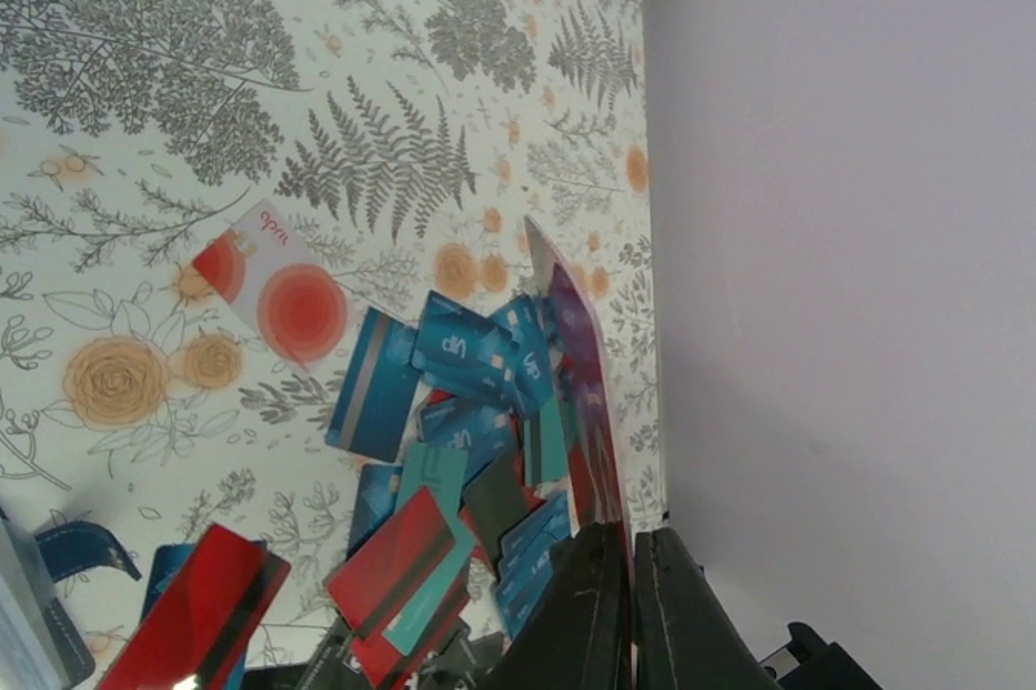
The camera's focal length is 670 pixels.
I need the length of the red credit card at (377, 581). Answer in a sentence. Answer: In real life, the red credit card at (377, 581) is about 8.4 centimetres long.
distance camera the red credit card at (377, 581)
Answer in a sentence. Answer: The red credit card at (377, 581) is at a depth of 39.6 centimetres.
